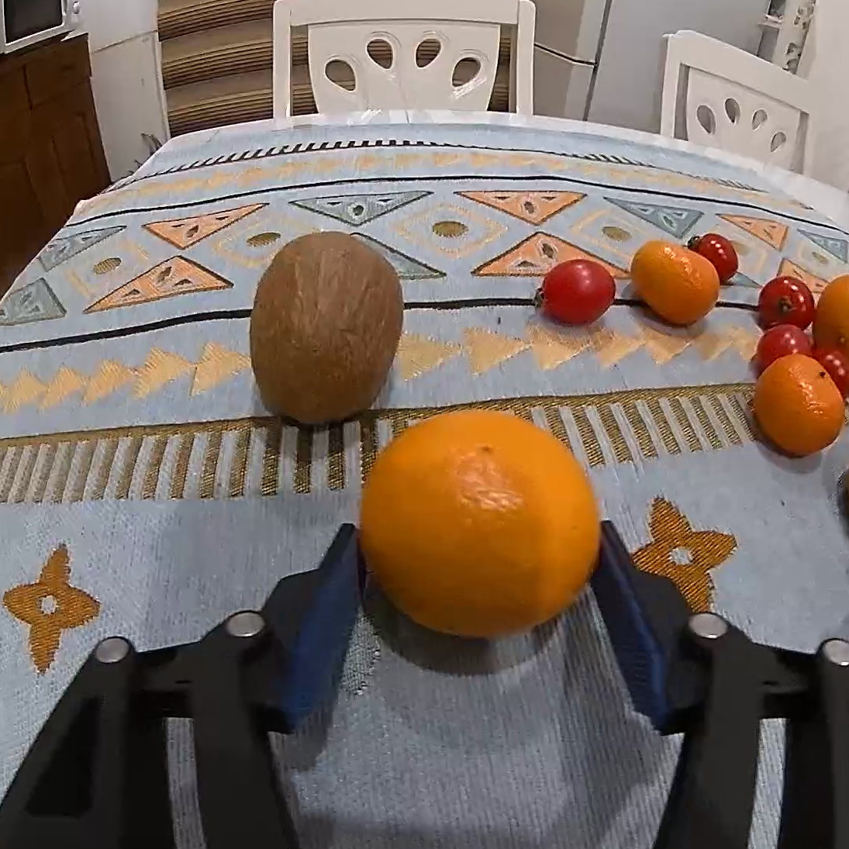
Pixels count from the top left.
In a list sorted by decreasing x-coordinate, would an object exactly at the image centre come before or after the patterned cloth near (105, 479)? before
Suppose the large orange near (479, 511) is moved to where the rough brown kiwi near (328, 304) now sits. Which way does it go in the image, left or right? left
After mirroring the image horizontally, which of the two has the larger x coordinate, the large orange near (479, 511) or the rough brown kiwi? the rough brown kiwi
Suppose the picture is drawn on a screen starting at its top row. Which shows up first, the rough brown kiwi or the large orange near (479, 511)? the rough brown kiwi
